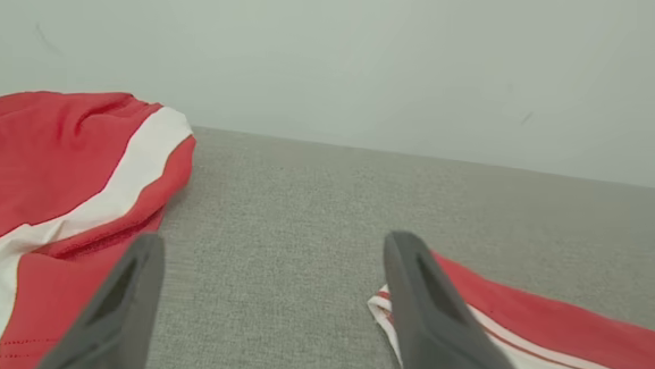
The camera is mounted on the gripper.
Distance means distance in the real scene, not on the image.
**Question:** Now find how far the spot at (325, 253) is from the spot at (259, 294).
**Answer:** 55 mm

**Question:** How far from the spot at (357, 130) is the spot at (312, 102)?
**Answer:** 65 mm

**Question:** distance from camera to the spot at (259, 294)?
**Answer:** 282 mm

